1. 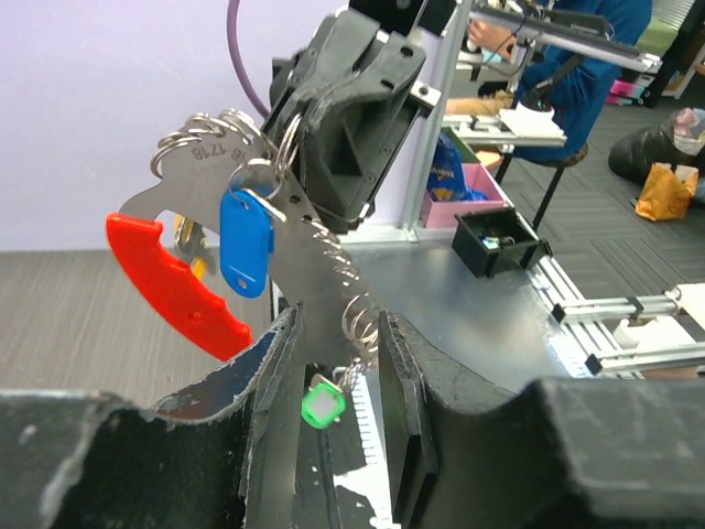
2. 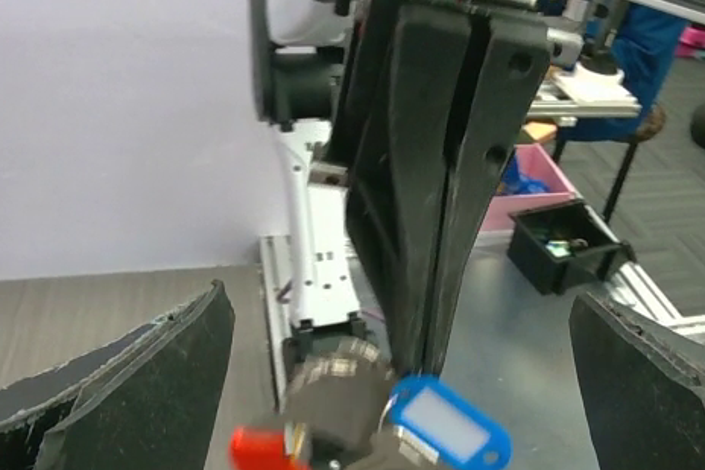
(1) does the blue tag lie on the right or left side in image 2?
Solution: right
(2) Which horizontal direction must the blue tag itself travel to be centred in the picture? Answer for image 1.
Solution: right
